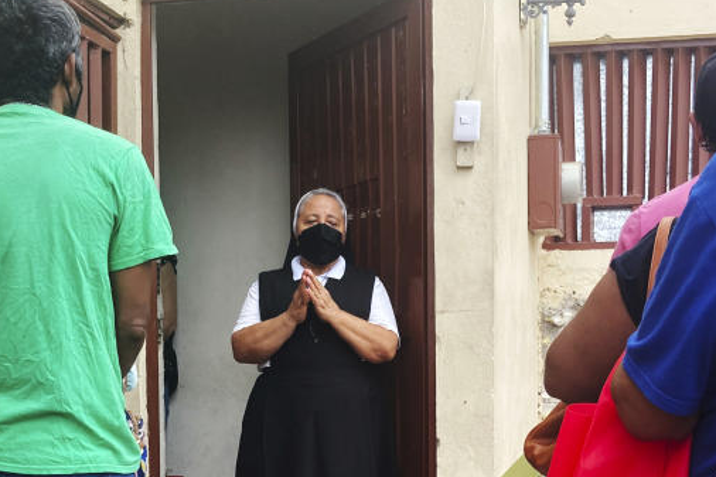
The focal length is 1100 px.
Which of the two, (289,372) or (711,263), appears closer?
(711,263)

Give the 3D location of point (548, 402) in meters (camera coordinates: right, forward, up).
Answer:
(1.03, 5.87, -0.89)

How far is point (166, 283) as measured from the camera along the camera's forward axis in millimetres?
2638

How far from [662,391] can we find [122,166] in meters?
1.45

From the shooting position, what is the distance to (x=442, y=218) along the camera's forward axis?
4079 mm

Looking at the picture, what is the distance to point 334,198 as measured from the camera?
14.7 ft

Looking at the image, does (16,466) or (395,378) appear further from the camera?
(395,378)

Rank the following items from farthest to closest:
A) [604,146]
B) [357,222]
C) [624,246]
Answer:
1. [604,146]
2. [357,222]
3. [624,246]

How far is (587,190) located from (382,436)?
339cm

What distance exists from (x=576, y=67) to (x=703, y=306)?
6110 mm

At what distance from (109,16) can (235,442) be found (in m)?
2.53

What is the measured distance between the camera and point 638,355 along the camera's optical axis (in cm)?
132

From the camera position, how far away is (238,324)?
4359mm

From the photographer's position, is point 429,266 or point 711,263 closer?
point 711,263

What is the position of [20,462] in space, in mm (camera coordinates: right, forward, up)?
(-695, 2256, -461)

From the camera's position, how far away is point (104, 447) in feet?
7.63

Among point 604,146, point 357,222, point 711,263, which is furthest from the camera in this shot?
point 604,146

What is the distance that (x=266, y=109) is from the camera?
5.95m

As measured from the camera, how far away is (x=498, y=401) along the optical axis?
13.3 feet

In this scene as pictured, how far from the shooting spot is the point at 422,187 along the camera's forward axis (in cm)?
420

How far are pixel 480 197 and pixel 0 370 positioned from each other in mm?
2161

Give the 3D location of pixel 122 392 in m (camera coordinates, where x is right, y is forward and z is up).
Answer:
(-0.52, 2.44, -0.34)

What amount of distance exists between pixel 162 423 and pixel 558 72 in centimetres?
386
